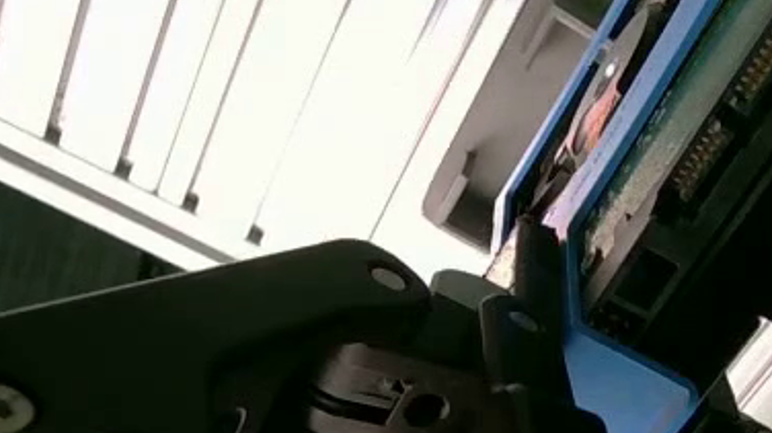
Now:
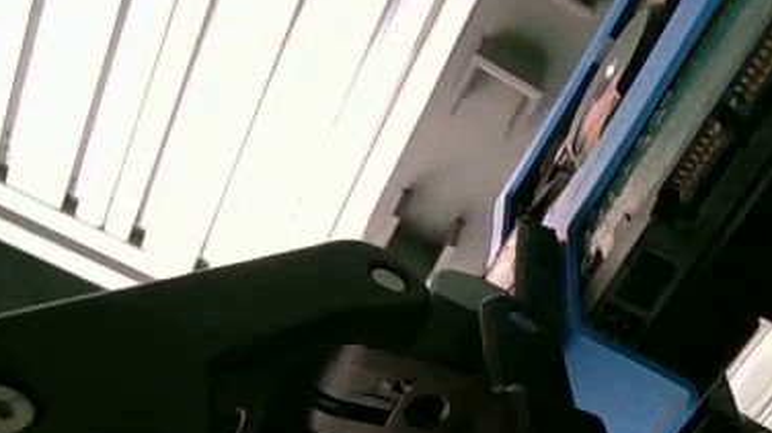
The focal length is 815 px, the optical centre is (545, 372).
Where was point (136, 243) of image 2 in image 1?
[189, 208]
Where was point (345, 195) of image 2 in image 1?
[404, 164]
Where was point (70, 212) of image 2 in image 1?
[124, 176]
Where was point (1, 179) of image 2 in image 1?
[54, 142]
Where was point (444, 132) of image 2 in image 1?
[511, 92]
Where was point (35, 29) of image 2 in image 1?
out of view
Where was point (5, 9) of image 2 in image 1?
out of view
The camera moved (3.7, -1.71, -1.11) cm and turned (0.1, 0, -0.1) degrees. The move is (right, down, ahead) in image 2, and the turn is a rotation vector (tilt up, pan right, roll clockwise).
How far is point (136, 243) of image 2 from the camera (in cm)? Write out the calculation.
In image 1: (189, 208)
Lens distortion: small
Corrected for the turn = (189, 208) rotated by (-0.1, 0, 0.1) degrees = (189, 209)
Parallax in x = 189 - 136 = 53 px
Pixels from centre = 189 - 545 = -356 px
Depth = (focal length * move right - pixels from centre * move ahead) / parallax = (815 * 3.7 - (-356) * (-1.11)) / 53 = (3015.5 - 395.16) / 53 = 2620.34 / 53 = 49.4 cm
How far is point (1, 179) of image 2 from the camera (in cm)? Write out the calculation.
In image 1: (54, 142)
Lens distortion: too large to triangulate
Depth by eye ≈ 46.4 cm
